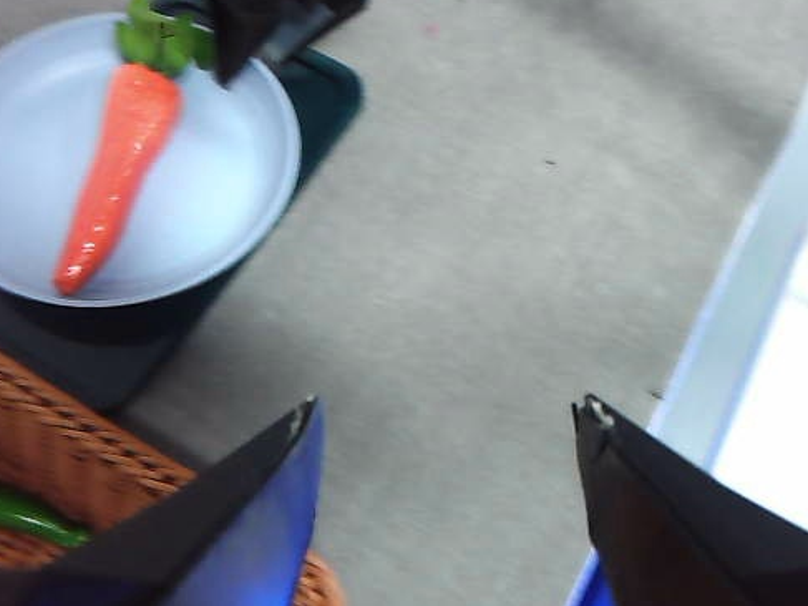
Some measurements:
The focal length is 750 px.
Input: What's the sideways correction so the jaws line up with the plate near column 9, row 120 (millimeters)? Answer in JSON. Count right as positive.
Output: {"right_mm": -270}
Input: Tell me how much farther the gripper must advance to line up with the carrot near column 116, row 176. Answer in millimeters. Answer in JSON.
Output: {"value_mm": 303}
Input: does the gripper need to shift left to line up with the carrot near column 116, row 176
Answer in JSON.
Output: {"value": true}
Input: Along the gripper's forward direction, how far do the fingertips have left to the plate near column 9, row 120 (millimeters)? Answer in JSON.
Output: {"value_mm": 349}
